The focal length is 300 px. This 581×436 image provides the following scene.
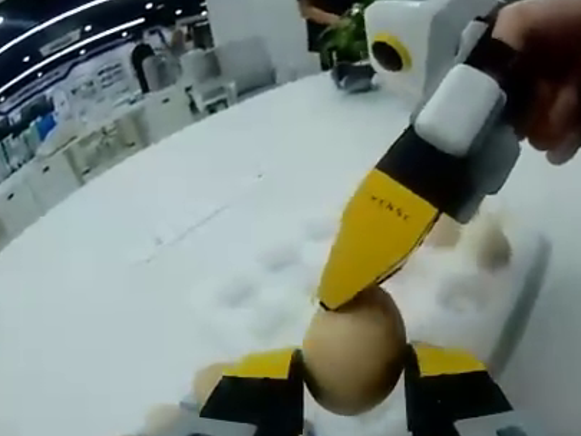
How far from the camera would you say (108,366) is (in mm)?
259

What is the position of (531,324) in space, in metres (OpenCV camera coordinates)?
(0.191, 0.092, 0.179)

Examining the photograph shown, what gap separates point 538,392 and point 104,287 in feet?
1.64

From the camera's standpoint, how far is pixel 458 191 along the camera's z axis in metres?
0.09

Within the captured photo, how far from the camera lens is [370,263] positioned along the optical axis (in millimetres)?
95

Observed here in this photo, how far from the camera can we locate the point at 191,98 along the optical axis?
2.60 meters

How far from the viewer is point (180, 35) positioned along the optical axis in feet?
13.66

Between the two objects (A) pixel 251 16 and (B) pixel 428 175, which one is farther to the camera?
(A) pixel 251 16

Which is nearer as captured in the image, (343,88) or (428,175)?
(428,175)

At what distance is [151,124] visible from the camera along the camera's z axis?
94.87 inches

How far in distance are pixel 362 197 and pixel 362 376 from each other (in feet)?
0.19

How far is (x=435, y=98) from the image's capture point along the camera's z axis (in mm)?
88

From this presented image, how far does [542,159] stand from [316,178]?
374mm

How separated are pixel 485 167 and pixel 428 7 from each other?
0.293 ft

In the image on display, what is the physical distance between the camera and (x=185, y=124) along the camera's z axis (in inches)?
101.17

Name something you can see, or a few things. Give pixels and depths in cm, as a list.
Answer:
- brown egg [355,350]: 8.9 cm

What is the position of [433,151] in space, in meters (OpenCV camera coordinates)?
(0.046, -0.021, 0.088)

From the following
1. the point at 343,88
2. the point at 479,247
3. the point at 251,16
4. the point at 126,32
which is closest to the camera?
the point at 479,247
